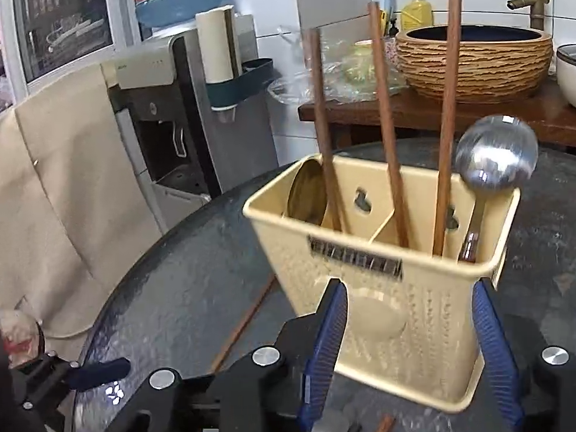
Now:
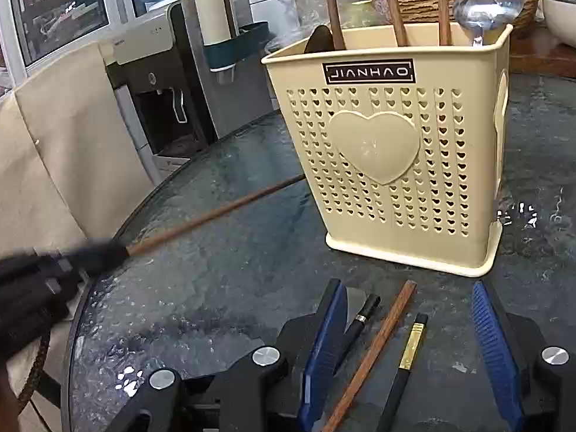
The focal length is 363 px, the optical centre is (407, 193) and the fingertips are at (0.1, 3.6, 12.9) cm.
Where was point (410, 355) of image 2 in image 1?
out of view
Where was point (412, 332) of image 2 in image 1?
out of view
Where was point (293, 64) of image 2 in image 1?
[279, 228]
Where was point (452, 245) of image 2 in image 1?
[434, 386]
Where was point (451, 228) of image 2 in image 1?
[433, 376]
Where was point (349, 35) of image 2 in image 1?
[344, 171]
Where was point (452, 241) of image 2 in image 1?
[434, 384]
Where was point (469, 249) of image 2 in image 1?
[450, 390]
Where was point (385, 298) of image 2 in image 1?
[367, 426]
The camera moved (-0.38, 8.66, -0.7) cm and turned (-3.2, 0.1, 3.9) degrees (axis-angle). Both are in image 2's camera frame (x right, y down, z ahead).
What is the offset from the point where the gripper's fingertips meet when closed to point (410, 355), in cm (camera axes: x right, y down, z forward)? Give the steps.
In image 1: out of view, so can't triangulate
Depth by eye ≈ 19.6 cm
Right of the camera ≈ 0.1 cm
Down from the camera ≈ 9.5 cm
Offset = (right, down, depth) - fingertips = (0.1, 9.5, 19.6) - (0.1, 3.6, 12.9) = (0.0, 5.9, 6.7) cm
Between the fingers? no
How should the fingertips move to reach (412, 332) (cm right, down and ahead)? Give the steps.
In image 1: out of view, so can't triangulate
Depth by eye ≈ 20.9 cm
Right of the camera ≈ 0.3 cm
Down from the camera ≈ 8.5 cm
Offset = (right, down, depth) - fingertips = (0.3, 8.5, 20.9) - (0.1, 3.6, 12.9) = (0.2, 4.9, 8.0) cm
Between the fingers? no
